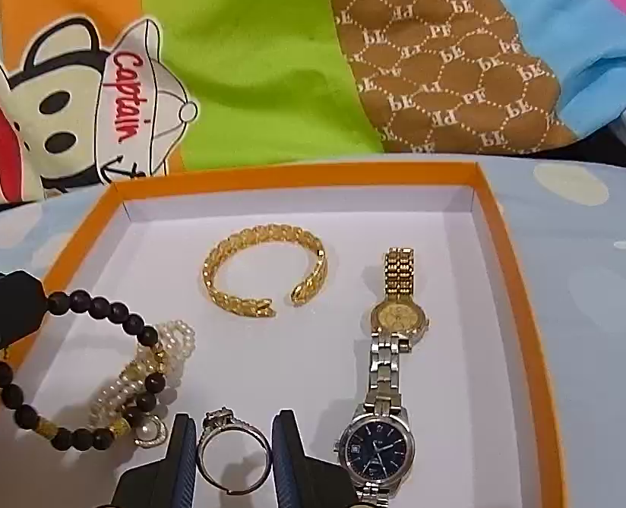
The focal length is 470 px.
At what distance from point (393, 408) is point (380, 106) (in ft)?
0.766

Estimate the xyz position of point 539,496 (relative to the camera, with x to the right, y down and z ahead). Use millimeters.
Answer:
(72, 69, 118)

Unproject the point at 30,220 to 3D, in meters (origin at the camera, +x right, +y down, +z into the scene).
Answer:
(-0.198, -0.029, 0.292)

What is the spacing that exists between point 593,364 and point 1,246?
0.352 meters

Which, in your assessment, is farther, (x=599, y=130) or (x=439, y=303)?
(x=599, y=130)

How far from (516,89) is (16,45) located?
0.389m

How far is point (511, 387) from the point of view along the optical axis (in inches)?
6.36

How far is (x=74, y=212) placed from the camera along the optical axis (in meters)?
0.290

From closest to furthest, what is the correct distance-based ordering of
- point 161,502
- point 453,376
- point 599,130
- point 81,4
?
1. point 161,502
2. point 453,376
3. point 599,130
4. point 81,4

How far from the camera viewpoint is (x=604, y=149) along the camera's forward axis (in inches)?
11.81

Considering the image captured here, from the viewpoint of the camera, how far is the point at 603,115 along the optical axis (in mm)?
283

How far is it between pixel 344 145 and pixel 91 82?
212 millimetres

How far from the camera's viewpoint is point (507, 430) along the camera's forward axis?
0.150 m

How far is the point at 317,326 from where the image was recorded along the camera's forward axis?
19.7 centimetres

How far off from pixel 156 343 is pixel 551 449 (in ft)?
0.495

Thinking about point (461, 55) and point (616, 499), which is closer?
point (616, 499)

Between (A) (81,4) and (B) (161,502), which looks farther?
(A) (81,4)

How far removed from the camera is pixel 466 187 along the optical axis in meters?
0.237

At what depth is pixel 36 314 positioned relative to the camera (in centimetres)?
11.9

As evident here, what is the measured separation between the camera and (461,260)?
21.9cm

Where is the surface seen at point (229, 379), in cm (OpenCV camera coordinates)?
(-3.3, 4.9, 18.0)

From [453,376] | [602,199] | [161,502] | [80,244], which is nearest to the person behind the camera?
[161,502]

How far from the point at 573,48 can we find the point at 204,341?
327mm
